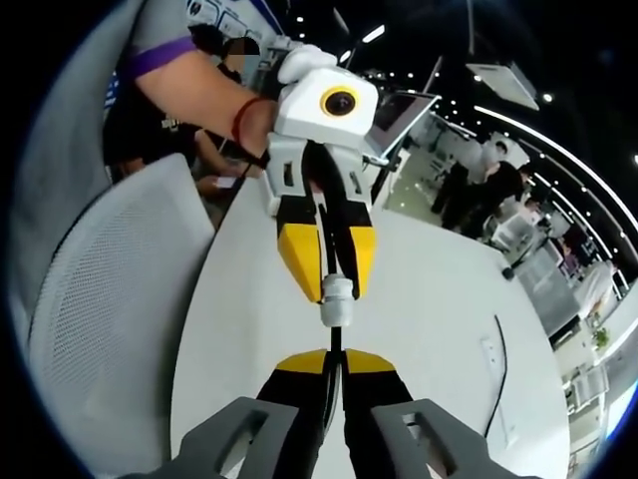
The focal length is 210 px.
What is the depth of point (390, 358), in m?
0.29
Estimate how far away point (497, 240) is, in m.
2.10
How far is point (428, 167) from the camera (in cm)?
420.4
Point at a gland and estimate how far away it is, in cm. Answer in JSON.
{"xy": [337, 302], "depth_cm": 11.7}
